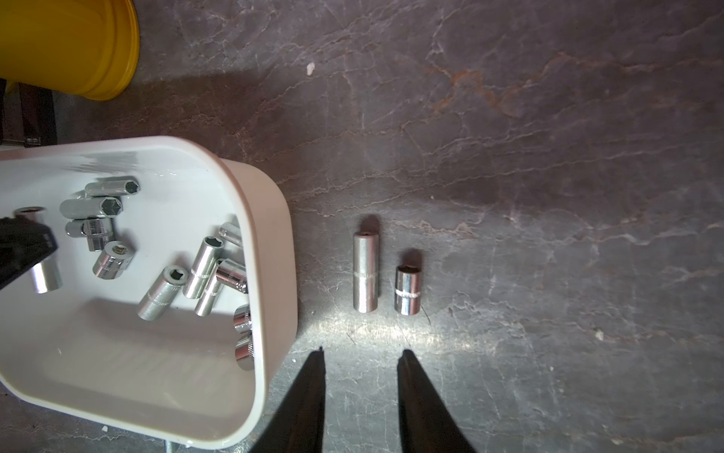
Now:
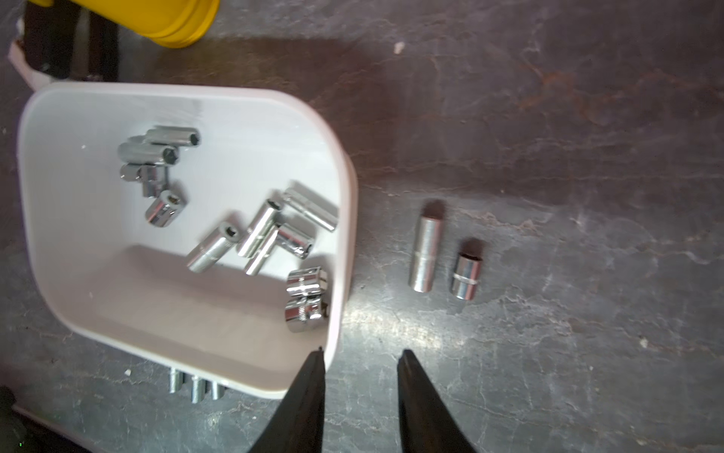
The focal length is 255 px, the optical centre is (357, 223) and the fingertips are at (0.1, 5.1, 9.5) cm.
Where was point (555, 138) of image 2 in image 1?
[474, 137]
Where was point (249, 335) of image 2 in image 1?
[202, 379]
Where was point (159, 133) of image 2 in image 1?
[97, 186]
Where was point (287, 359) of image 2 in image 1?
[242, 398]
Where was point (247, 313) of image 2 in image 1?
[204, 355]
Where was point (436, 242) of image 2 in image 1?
[374, 259]
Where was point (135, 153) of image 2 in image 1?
[76, 209]
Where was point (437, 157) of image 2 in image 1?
[363, 171]
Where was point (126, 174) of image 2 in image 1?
[70, 231]
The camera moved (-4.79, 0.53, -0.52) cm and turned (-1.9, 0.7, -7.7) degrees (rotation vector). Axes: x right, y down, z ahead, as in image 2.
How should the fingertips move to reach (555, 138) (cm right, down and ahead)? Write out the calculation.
Same point in image 1: (474, 137)
Lens distortion: small
With the camera's turn undone = (474, 137) rotated by (1.9, -0.7, 7.7) degrees = (483, 144)
Shift in x = 483 - 555 = -72 px
Pixels from centre = 483 - 357 = 126 px
Depth = (focal length * move right - pixels from centre * move ahead) / shift = (255 * (-4.79) - 126 * (-0.52)) / (-72) = (-1221.45 - (-65.52)) / (-72) = -1155.93 / (-72) = 16.1 cm
Right of the camera: about 12.6 cm
Down from the camera: about -5.0 cm
Offset = (right, down, depth) - fingertips = (12.6, -5.0, 16.1) - (0.1, 5.1, 9.5) = (12.5, -10.1, 6.6) cm
Is that point where the fingertips would close? no
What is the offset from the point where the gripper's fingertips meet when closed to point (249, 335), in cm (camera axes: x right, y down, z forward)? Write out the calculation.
Same point in image 1: (202, 379)
Lens distortion: small
With the camera's turn undone = (202, 379) rotated by (1.9, -0.7, 7.7) degrees = (182, 347)
Shift in x = 182 - 249 = -67 px
Pixels from centre = 182 - 357 = -175 px
Depth = (focal length * move right - pixels from centre * move ahead) / shift = (255 * (-4.79) - (-175) * (-0.52)) / (-67) = (-1221.45 - 91) / (-67) = -1312.45 / (-67) = 19.6 cm
Right of the camera: about -8.3 cm
Down from the camera: about 8.1 cm
Offset = (right, down, depth) - fingertips = (-8.3, 8.1, 19.6) - (0.1, 5.1, 9.5) = (-8.4, 3.0, 10.1) cm
Is that point where the fingertips would close? no
